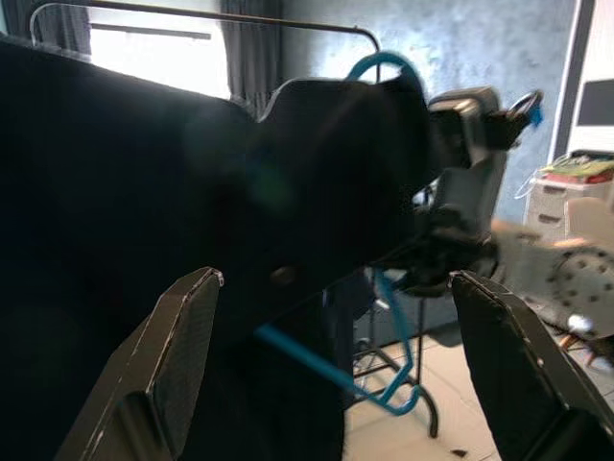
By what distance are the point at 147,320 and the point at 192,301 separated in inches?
0.40

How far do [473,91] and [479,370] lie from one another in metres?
0.237

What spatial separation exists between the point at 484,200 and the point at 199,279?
0.843 feet

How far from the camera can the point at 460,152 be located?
259mm

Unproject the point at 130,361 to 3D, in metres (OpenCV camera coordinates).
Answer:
(-0.032, 0.024, 0.069)

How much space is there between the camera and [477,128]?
259mm

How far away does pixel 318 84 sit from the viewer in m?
0.190

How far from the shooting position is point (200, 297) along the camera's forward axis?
0.293ft

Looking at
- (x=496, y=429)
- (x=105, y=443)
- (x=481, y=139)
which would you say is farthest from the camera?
(x=481, y=139)

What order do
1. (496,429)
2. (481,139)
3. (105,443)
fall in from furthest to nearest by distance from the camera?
(481,139) → (496,429) → (105,443)

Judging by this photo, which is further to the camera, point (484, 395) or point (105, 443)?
point (484, 395)

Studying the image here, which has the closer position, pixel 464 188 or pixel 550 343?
pixel 550 343

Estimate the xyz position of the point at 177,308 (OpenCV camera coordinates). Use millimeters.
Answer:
(-28, 17, 81)

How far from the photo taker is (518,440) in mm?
74

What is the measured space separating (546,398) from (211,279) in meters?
0.074

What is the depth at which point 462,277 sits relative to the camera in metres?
0.104

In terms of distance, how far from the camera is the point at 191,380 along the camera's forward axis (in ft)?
0.268

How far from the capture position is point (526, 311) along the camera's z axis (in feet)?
0.268

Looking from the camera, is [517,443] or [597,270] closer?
[517,443]

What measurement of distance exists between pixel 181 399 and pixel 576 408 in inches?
2.73

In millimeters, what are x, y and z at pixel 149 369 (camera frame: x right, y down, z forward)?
(-28, 24, 67)

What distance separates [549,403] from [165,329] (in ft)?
0.231

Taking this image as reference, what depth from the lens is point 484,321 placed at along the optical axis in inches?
3.47
